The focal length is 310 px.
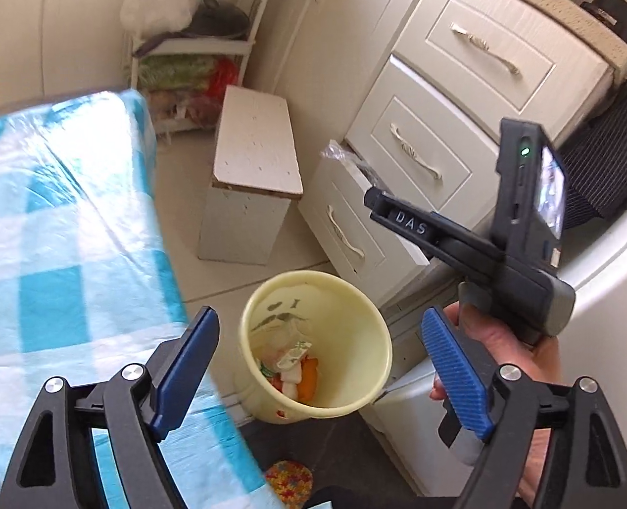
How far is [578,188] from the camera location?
0.314m

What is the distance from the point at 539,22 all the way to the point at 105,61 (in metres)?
1.137

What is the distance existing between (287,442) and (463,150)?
24.01 inches

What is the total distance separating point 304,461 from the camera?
0.497 metres

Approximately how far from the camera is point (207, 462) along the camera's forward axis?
0.130 meters

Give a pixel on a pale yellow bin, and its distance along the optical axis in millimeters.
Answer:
(373, 334), 453 millimeters

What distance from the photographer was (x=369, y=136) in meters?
0.573

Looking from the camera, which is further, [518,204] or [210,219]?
[210,219]

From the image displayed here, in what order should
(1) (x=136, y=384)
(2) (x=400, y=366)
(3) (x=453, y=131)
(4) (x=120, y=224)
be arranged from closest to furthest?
(1) (x=136, y=384) → (4) (x=120, y=224) → (3) (x=453, y=131) → (2) (x=400, y=366)

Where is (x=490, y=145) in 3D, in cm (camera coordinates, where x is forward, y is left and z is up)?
(37.9, -26.6, 15.9)

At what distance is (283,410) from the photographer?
363mm

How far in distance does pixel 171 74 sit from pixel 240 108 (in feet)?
0.960

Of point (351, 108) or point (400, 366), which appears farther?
point (400, 366)

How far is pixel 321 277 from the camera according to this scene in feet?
1.532

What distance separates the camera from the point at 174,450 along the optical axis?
12.8 centimetres

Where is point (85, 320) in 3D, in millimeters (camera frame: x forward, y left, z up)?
(147, 141, -44)

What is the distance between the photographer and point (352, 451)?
540 mm

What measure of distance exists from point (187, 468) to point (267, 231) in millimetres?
548
